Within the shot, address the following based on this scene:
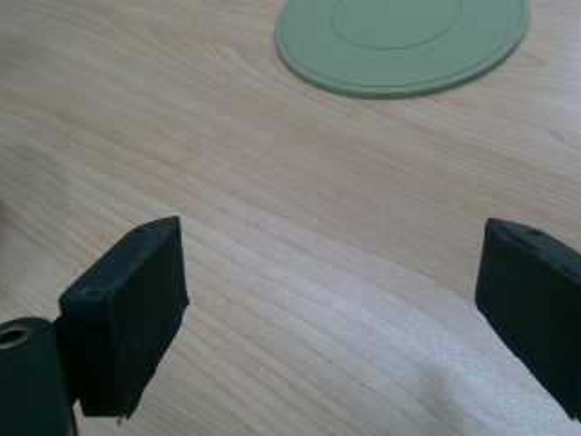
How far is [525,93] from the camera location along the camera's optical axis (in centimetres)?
20.5

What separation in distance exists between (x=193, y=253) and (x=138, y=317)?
4.70 inches

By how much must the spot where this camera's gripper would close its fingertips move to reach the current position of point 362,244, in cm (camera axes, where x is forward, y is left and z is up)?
(6.3, -2.2, -0.5)

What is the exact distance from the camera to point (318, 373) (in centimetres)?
14.9

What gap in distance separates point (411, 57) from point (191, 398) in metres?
0.213

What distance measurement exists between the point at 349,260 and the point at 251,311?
47 mm

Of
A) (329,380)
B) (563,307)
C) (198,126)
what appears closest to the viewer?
(563,307)

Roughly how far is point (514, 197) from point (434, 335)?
0.244 feet

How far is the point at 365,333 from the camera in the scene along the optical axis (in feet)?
0.505

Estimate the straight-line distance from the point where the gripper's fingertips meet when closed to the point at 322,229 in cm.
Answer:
7.1

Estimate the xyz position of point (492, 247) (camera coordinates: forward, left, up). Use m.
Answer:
(0.090, -0.047, -0.007)

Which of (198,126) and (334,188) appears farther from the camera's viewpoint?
(198,126)

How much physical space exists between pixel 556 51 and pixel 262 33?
0.185 m

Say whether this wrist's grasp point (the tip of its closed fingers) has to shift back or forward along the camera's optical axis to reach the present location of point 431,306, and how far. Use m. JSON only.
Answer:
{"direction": "forward", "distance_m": 0.042}

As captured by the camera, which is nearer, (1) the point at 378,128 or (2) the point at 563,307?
(2) the point at 563,307

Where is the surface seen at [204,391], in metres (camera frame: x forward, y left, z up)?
(0.153, 0.033, -0.067)

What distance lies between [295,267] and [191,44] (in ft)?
0.672

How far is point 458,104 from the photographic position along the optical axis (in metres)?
0.210

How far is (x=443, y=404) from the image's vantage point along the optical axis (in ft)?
0.445

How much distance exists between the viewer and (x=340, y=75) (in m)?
0.234

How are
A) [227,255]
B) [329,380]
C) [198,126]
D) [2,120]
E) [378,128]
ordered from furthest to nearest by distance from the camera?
[2,120] > [198,126] > [378,128] > [227,255] > [329,380]

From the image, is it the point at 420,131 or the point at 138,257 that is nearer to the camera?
the point at 138,257

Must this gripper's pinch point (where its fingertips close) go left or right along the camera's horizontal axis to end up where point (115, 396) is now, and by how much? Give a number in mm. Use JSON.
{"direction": "left", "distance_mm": 40}

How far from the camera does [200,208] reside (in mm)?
204

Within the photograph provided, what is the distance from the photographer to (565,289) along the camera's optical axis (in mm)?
70

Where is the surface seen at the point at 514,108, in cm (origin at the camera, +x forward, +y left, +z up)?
(20.1, -11.6, 5.7)

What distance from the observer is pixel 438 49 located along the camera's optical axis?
23.0 cm
